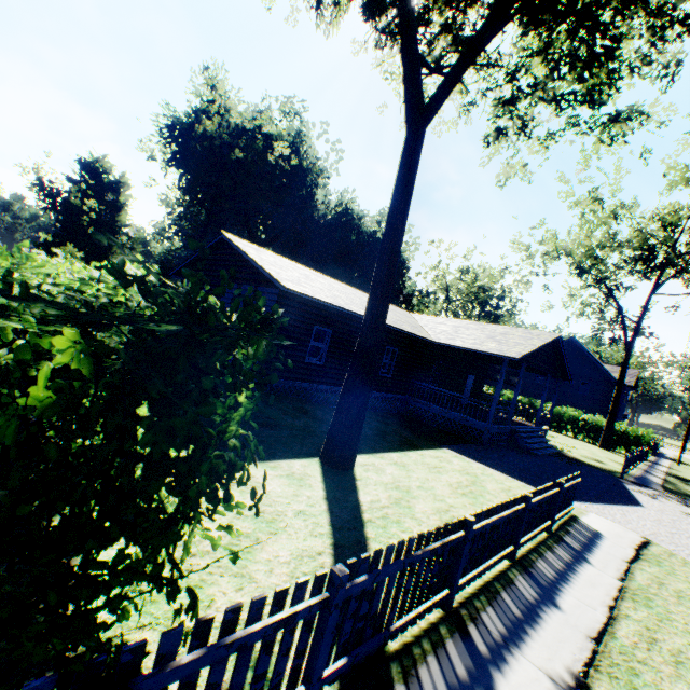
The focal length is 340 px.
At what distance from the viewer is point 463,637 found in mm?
4129

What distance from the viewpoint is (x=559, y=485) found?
26.7 ft

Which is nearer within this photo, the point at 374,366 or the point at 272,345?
the point at 272,345

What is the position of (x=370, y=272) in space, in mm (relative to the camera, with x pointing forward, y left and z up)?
(53531, -3931, 11292)

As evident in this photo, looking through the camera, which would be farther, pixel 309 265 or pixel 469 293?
pixel 469 293

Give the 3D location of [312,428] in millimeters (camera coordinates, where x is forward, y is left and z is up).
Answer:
(11844, 1129, -2868)

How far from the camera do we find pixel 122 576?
194 cm

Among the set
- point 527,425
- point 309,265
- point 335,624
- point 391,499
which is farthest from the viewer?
point 309,265

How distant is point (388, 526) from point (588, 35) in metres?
11.2

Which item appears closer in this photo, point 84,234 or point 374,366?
point 374,366

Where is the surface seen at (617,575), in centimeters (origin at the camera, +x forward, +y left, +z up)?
(677, -534, -451)

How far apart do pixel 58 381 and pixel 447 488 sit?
9.65 m

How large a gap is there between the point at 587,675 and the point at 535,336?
690 inches

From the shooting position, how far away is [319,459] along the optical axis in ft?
29.8

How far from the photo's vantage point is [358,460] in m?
9.81

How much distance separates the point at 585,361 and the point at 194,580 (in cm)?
5025

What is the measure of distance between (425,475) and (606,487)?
10.2 meters

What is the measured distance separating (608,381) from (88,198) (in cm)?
8326

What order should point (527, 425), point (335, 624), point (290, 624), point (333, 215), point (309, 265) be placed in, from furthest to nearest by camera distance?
point (309, 265)
point (333, 215)
point (527, 425)
point (335, 624)
point (290, 624)

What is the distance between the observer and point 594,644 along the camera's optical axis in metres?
4.62

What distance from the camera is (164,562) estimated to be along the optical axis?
6.68ft

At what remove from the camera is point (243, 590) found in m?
4.10

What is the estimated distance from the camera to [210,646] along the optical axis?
2156 millimetres
